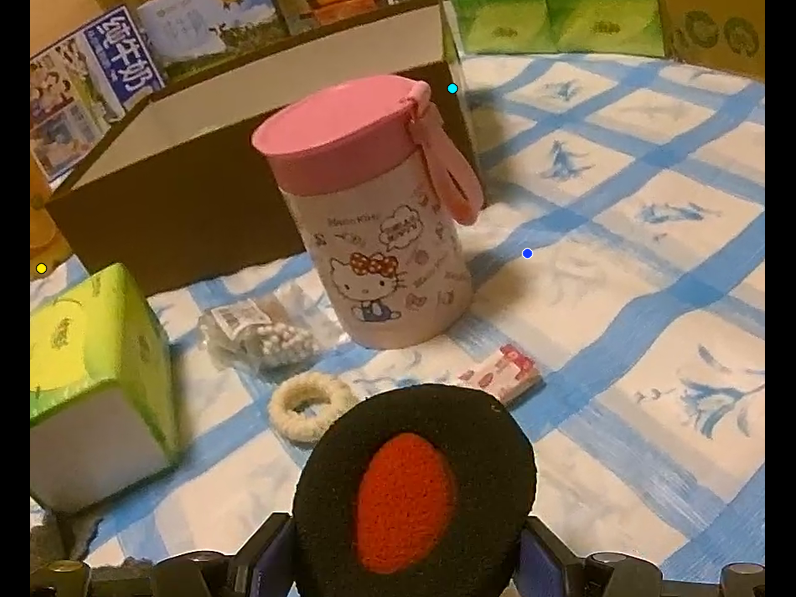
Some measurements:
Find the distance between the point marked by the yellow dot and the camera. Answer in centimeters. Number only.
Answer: 66.4
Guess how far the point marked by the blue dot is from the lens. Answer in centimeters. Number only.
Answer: 39.7
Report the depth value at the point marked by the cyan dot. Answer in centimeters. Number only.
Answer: 39.8
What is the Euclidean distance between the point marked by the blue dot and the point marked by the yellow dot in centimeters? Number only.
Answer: 57.4
